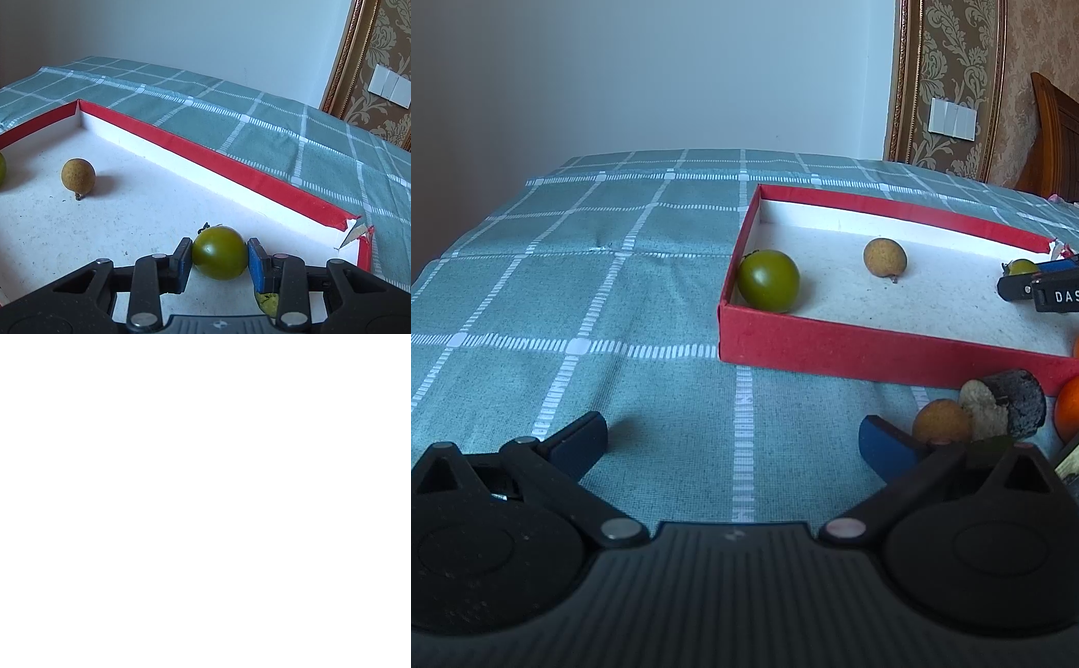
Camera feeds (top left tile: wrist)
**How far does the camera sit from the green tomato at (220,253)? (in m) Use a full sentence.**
The green tomato at (220,253) lies at roughly 0.126 m from the camera.

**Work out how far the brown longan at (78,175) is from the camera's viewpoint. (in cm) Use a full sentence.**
The brown longan at (78,175) appears at a camera distance of 18.1 cm.

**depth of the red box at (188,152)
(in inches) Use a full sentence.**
The estimated depth of the red box at (188,152) from the camera is 8.9 in.

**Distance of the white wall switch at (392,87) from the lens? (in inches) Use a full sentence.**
The distance from the camera to the white wall switch at (392,87) is 23.3 in.

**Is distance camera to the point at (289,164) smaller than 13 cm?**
no

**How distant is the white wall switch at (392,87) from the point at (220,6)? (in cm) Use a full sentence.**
As the crow flies, the point at (220,6) to the white wall switch at (392,87) is 56.0 cm.

